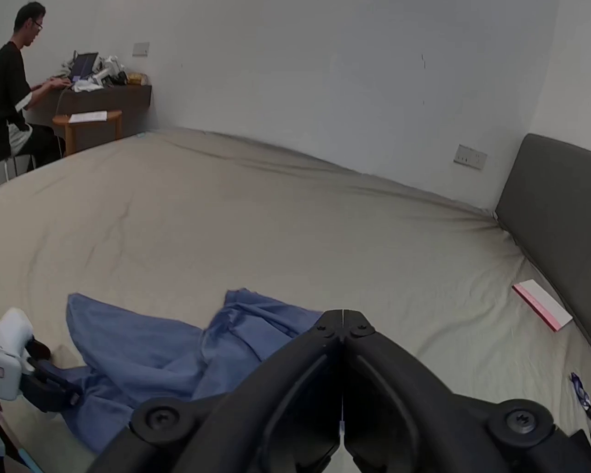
(1) Which is farther out, pixel (250, 190) or pixel (325, 89)? Tell me briefly.
Solution: Of pixel (250, 190) and pixel (325, 89), the camera is farther from pixel (325, 89).
(2) Which is farther out, pixel (316, 53) or pixel (426, 245)? Tell me briefly.
Solution: Of pixel (316, 53) and pixel (426, 245), the camera is farther from pixel (316, 53).
(3) Which is farther out, pixel (515, 215) or pixel (161, 337)? Tell me briefly.
Solution: Of pixel (515, 215) and pixel (161, 337), the camera is farther from pixel (515, 215).
(4) Check whether the distance from the camera to pixel (166, 124) is below 2700 mm. (Y/N)
Solution: Y
